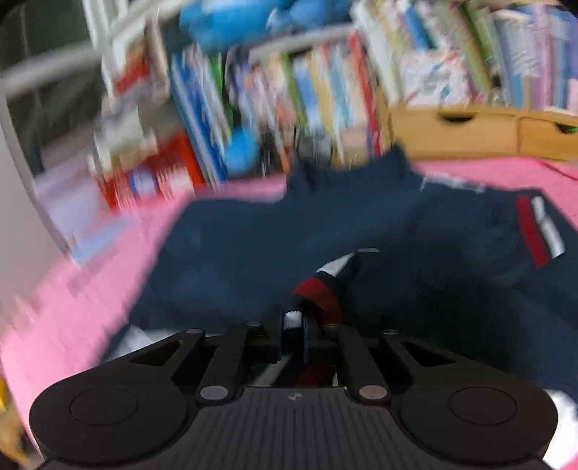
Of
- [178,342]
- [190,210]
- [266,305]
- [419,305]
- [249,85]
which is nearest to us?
[178,342]

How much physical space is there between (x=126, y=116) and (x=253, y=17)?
306mm

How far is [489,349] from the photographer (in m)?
0.130

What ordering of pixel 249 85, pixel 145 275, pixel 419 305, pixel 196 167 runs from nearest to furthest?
pixel 419 305
pixel 145 275
pixel 249 85
pixel 196 167

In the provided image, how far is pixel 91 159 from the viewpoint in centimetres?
53.8

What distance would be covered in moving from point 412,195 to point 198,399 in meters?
0.252

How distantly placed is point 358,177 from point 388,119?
0.137 metres

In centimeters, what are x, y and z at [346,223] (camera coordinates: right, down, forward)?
(4.6, -2.2, 23.8)

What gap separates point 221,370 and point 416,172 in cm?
29.9

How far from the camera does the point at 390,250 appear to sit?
0.658 ft

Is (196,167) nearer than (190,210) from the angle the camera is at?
No

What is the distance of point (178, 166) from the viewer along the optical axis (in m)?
0.513

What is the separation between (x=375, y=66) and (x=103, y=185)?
716 mm

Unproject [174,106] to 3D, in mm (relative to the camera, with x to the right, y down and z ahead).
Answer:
(-238, -281, 444)

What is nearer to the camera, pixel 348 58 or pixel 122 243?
pixel 348 58

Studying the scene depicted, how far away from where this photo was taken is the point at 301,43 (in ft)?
1.177

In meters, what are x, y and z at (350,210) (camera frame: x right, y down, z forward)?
(0.053, -0.036, 0.251)

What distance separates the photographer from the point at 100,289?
33.5cm

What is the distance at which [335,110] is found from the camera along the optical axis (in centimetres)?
43.7

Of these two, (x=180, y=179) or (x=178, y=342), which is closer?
(x=178, y=342)

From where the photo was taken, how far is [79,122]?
0.534 meters

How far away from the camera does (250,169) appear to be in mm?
478

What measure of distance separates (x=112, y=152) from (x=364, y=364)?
0.620m
